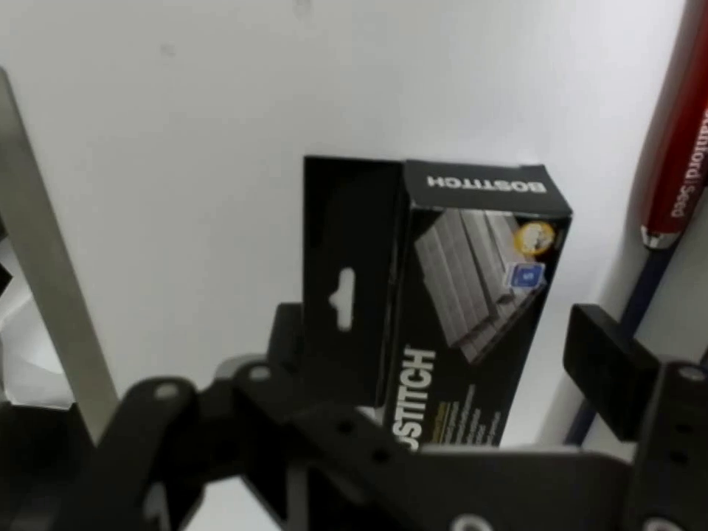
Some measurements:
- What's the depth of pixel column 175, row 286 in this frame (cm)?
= 19.1
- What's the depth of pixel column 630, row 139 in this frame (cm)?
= 15.8
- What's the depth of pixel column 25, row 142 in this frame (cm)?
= 16.0
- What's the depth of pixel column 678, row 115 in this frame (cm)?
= 15.1
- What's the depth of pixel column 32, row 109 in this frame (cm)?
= 15.7
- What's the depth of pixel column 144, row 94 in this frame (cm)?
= 15.4
